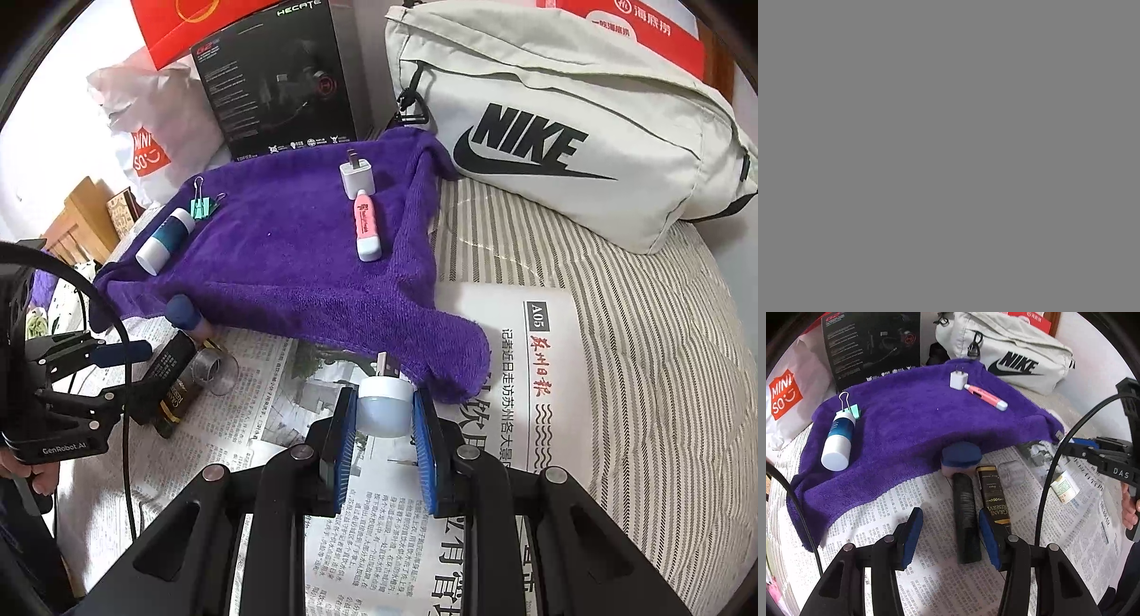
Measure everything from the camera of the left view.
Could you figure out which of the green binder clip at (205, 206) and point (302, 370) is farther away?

green binder clip at (205, 206)

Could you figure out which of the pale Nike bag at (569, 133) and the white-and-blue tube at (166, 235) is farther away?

white-and-blue tube

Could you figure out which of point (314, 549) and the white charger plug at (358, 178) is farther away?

white charger plug at (358, 178)

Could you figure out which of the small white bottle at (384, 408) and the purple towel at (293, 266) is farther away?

purple towel

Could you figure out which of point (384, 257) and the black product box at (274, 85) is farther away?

black product box at (274, 85)

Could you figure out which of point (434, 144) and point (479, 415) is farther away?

point (434, 144)

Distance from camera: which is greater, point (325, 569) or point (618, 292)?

point (618, 292)

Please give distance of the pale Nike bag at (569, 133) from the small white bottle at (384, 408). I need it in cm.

22.0

